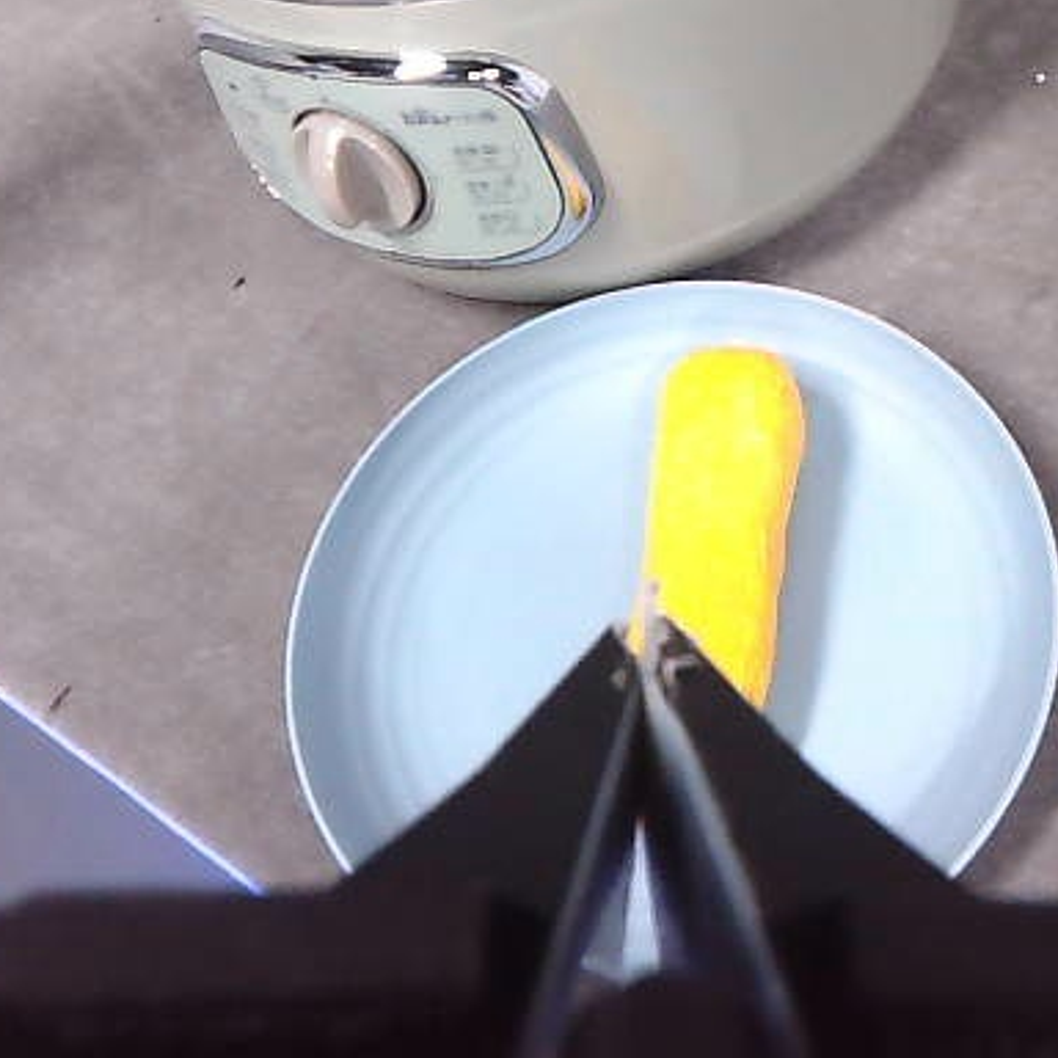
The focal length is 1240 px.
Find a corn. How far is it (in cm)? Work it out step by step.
Location: (725, 505)
Endpoints: (648, 511), (789, 531)
Size in pixels = √((789 - 648)² + (531 - 511)²) = 142 px
Actual size ≈ 3.8 cm
Depth = focal length · actual size / size in pixels = 1240 · 3.8 / 142 = 33.2 cm
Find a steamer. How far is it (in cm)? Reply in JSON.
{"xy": [706, 64], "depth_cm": 32.2}
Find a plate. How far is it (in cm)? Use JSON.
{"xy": [433, 588], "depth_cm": 35.8}
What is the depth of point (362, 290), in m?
0.439
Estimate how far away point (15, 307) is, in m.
0.475
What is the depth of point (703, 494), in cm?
32.5
